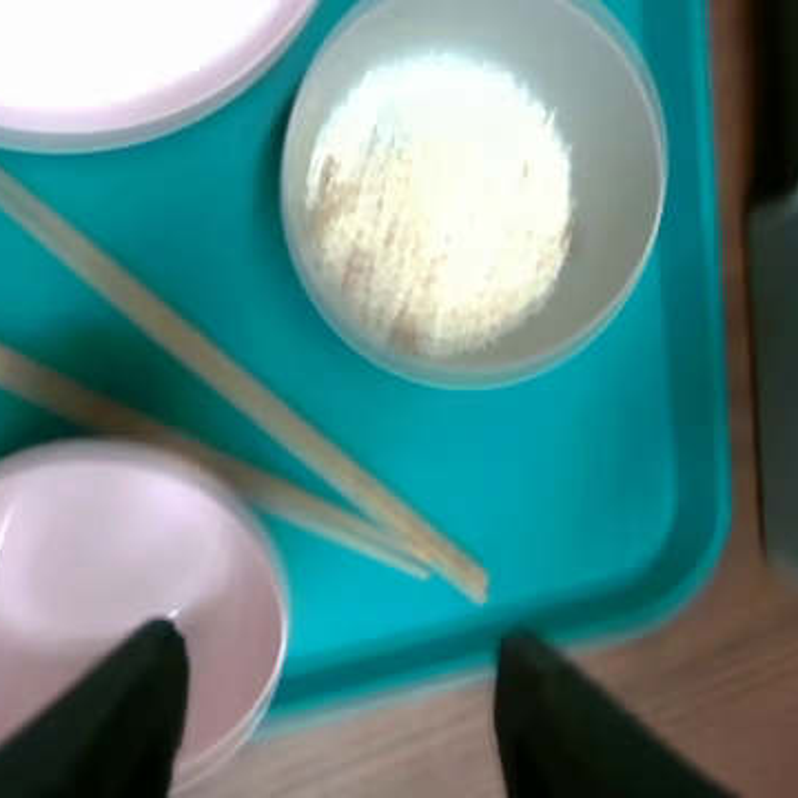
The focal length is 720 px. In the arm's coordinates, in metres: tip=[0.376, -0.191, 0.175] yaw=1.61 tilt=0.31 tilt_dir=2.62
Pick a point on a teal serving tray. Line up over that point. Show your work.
Teal serving tray: pixel (566, 468)
Going straight down, the gripper lands at: (262, 402)
Error right in the image: about 0.122 m
Error up in the image: about -0.032 m
Image right, in the arm's axes = (cos(yaw), sin(yaw)) = (cos(1.61), sin(1.61)) = (-0.039, 0.999)
Image up, in the arm's axes = (-sin(yaw), cos(yaw)) = (-0.999, -0.039)
Move = error right * image right + error up * image up = 0.122 * (-0.039, 0.999) + (-0.032) * (-0.999, -0.039) = (0.027, 0.123) m
New position = tip + move = (0.376, -0.191) + (0.027, 0.123) = (0.403, -0.068) m
Distance to move = sqrt(0.027^2 + 0.123^2) = 0.126 m
Lined up before moving (within 0.02 m)? 0.126 >= 0.02, so no
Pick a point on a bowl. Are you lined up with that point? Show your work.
Bowl: pixel (91, 539)
Going straight down, the gripper lands at: (262, 402)
Error right in the image: about -0.062 m
Error up in the image: about -0.048 m
Image right, in the arm's axes = (cos(yaw), sin(yaw)) = (cos(1.61), sin(1.61)) = (-0.039, 0.999)
Image up, in the arm's axes = (-sin(yaw), cos(yaw)) = (-0.999, -0.039)
Move = error right * image right + error up * image up = -0.062 * (-0.039, 0.999) + (-0.048) * (-0.999, -0.039) = (0.050, -0.060) m
New position = tip + move = (0.376, -0.191) + (0.050, -0.060) = (0.426, -0.251) m
Distance to move = sqrt(0.050^2 + (-0.060)^2) = 0.078 m
Lined up (within 0.02 m)? 0.078 >= 0.02, so no
